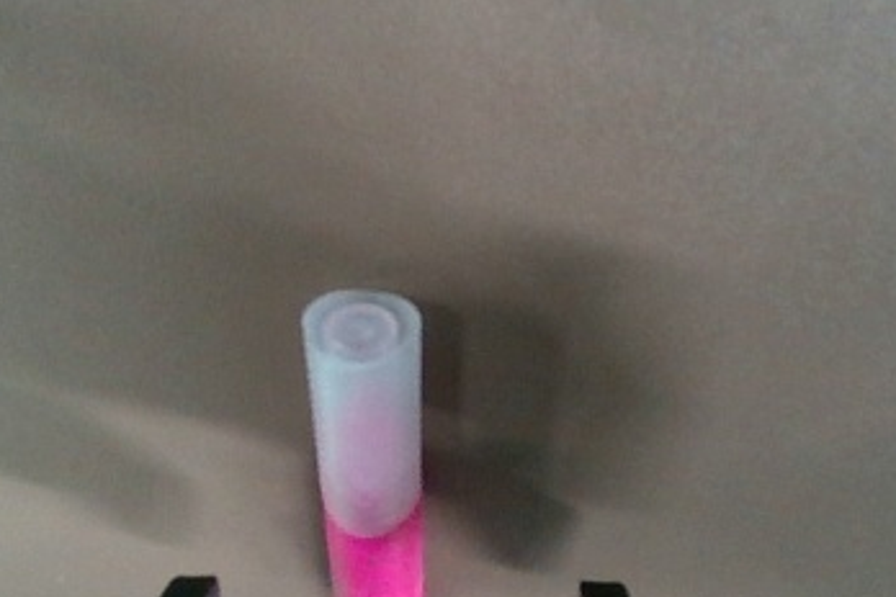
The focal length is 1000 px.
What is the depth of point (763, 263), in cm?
12.0
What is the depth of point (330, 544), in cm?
15.2
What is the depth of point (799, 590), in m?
0.160
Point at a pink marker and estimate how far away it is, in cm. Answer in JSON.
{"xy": [361, 335], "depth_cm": 12.5}
